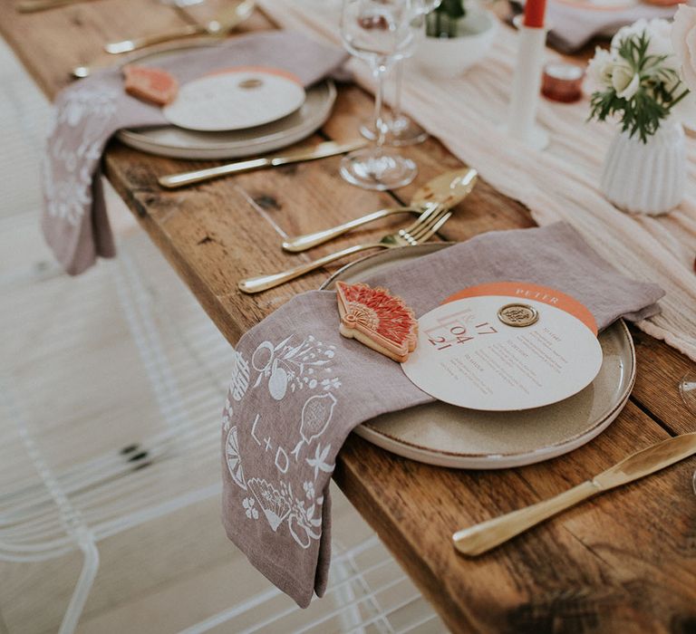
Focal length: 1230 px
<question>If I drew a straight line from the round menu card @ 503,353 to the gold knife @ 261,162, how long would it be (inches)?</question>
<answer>17.2</answer>
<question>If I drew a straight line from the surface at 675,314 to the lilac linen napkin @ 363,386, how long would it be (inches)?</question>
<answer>12.6</answer>
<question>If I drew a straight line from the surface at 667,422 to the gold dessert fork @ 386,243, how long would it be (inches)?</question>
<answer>12.9</answer>
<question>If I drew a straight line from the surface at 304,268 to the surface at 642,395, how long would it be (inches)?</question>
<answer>12.9</answer>
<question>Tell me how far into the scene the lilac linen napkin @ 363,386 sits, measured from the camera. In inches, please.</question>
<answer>37.6</answer>
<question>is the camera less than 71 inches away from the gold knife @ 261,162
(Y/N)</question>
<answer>Y</answer>
